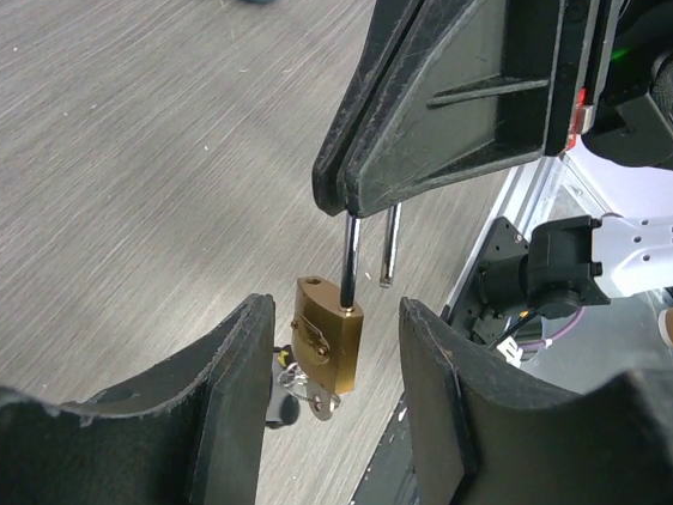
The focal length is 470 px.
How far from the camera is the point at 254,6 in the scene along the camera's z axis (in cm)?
48.0

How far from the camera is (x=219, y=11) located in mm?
456

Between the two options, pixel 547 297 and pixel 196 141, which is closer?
pixel 196 141

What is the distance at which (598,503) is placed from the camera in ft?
0.134

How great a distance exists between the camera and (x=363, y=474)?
1.370 feet

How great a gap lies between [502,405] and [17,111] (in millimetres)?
400

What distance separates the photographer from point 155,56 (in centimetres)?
41.0

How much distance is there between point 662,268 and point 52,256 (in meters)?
0.480

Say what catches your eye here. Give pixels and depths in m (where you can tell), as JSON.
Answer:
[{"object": "padlock", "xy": [328, 340], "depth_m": 0.139}, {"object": "open shackle", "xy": [351, 256]}]

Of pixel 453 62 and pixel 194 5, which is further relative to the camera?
pixel 194 5

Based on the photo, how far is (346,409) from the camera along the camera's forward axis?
1.393ft

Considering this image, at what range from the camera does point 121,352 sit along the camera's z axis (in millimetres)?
342

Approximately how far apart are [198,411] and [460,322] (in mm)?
474

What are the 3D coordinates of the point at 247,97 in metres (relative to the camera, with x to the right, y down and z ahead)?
(-0.085, -0.148, 0.449)

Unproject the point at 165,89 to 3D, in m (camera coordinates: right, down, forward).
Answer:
(-0.148, -0.142, 0.408)

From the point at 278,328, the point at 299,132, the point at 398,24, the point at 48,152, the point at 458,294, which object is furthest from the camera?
the point at 458,294

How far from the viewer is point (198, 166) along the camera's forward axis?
1.333 feet

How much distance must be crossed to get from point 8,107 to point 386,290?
1.151 feet
